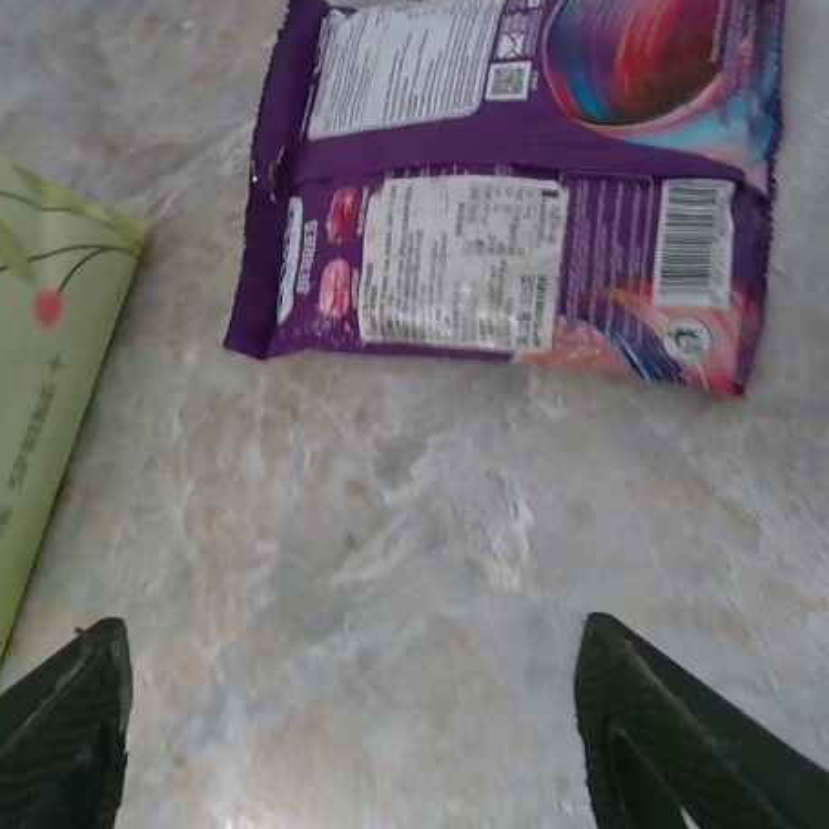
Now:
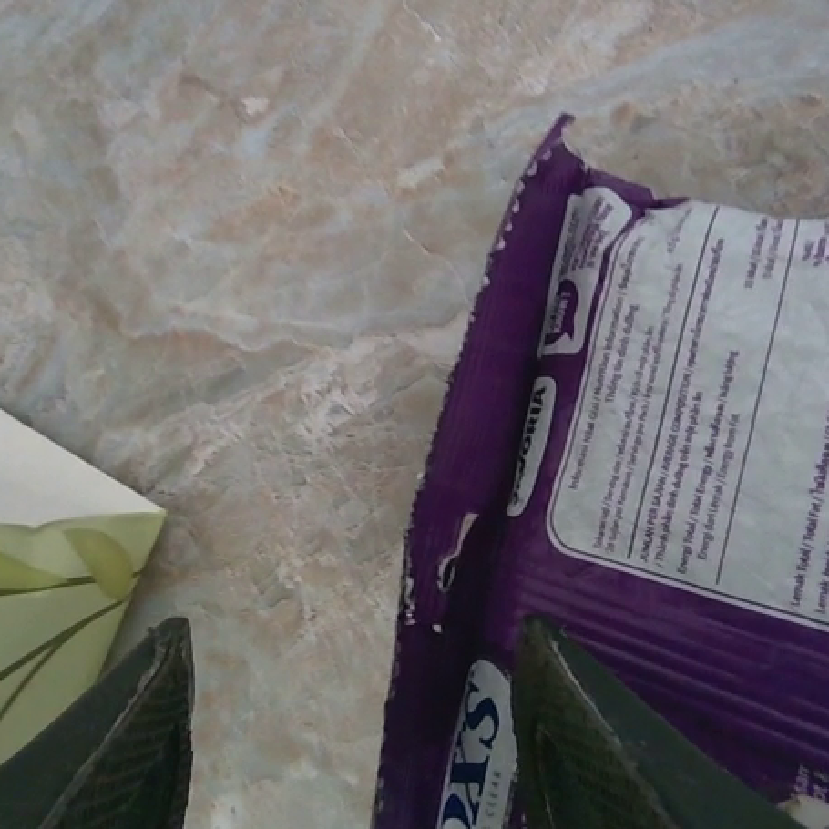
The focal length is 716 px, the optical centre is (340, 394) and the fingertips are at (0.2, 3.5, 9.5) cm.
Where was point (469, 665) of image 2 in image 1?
[288, 203]
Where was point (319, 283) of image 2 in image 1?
[225, 101]
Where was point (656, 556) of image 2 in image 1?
[342, 126]
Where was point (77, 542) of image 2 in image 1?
[108, 212]
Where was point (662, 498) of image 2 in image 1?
[343, 106]
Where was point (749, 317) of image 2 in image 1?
[375, 36]
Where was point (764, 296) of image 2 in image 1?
[381, 27]
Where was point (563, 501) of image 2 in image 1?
[313, 123]
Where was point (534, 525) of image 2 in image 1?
[304, 138]
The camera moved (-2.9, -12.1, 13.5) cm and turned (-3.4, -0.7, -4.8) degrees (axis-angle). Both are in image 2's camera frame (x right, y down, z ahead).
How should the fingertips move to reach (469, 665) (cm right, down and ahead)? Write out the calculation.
Match in image 1: (288, 203)
Lens distortion: small
Without the rotation = (288, 203) rotated by (3.4, 0.7, 4.8) degrees = (314, 153)
Shift in y = 153 - 665 = -512 px
Pixels from centre = 153 - 394 = -241 px
Depth = (focal length × move down - pixels from centre × move ahead) / shift = (716 × (-12.1) - (-241) × 13.5) / (-512) = (-8663.6 - (-3253.5)) / (-512) = -5410.1 / (-512) = 10.6 cm
Right of the camera = (x - centre x) × depth / focal length = (469 - 340) × 10.6 / 716 = 1.9 cm
Down from the camera = (y - centre y) × depth / focal length = (665 - 394) × 10.6 / 716 = 4.0 cm
From the fingertips = (right, down, depth) - fingertips = (1.9, 4.0, 10.6) - (0.2, 3.5, 9.5) = (1.7, 0.5, 1.1) cm
Between the fingers? maybe
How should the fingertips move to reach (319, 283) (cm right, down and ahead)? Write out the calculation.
Match in image 1: (225, 101)
Lens distortion: small
Without the rotation = (225, 101) rotated by (3.4, 0.7, 4.8) degrees = (258, 42)
Shift in y = 42 - 283 = -241 px
Pixels from centre = 42 - 394 = -352 px
Depth = (focal length × move down - pixels from centre × move ahead) / shift = (716 × (-12.1) - (-352) × 13.5) / (-241) = (-8663.6 - (-4752)) / (-241) = -3911.6 / (-241) = 16.2 cm
Right of the camera = (x - centre x) × depth / focal length = (319 - 340) × 16.2 / 716 = -0.5 cm
Down from the camera = (y - centre y) × depth / focal length = (283 - 394) × 16.2 / 716 = -2.5 cm
From the fingertips = (right, down, depth) - fingertips = (-0.5, -2.5, 16.2) - (0.2, 3.5, 9.5) = (-0.7, -6.0, 6.7) cm
Between the fingers? no
